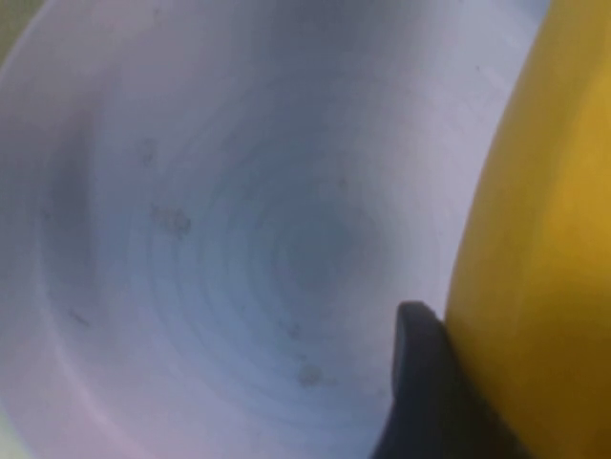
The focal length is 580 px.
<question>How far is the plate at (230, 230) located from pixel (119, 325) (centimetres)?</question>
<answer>4.4 centimetres</answer>
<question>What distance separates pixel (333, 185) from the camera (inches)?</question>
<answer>6.9 inches</answer>
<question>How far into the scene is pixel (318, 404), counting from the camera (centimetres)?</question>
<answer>18.5 centimetres</answer>
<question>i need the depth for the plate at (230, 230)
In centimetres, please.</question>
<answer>17.5 centimetres</answer>
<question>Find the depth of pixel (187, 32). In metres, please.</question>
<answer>0.162 metres</answer>
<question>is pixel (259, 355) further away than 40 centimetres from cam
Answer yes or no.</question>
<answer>No</answer>
